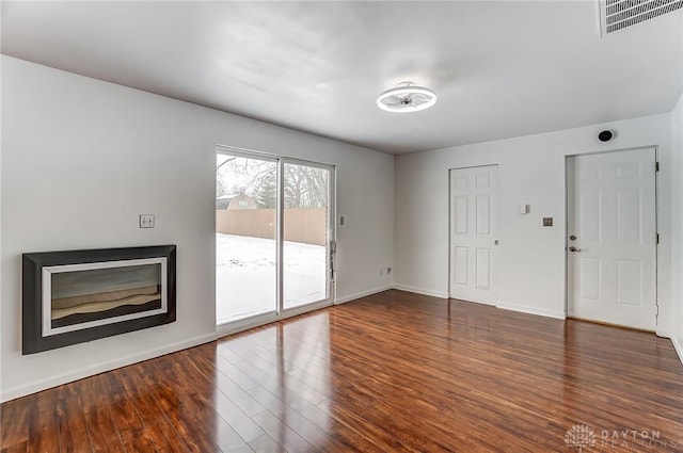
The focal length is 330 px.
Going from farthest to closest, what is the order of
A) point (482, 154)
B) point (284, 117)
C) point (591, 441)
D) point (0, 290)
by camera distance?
point (482, 154) → point (284, 117) → point (0, 290) → point (591, 441)

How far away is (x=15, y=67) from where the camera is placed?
2457mm

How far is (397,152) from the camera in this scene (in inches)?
234

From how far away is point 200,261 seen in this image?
11.5 feet

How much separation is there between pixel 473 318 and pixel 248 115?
12.7ft

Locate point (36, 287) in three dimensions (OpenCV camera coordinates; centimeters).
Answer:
(-230, 46, 246)

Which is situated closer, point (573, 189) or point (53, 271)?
point (53, 271)

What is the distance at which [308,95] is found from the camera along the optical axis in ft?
10.3

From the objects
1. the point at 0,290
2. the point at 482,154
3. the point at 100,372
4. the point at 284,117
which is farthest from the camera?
the point at 482,154

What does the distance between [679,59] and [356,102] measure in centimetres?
251

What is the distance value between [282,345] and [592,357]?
307cm

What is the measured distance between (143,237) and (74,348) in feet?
3.43

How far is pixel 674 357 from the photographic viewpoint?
10.4 feet

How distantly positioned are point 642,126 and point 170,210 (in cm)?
536

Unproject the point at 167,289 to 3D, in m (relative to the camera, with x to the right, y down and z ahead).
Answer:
(-1.70, 0.61, 3.18)

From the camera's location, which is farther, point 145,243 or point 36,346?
point 145,243

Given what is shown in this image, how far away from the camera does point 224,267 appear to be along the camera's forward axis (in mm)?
3803

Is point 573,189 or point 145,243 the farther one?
point 573,189

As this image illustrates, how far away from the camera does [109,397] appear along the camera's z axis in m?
2.47

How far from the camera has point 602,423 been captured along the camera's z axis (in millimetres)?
2146

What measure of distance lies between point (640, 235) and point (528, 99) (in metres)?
2.30

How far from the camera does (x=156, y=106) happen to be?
3.16m

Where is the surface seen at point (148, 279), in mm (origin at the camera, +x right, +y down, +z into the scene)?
(-1826, 506, 3096)
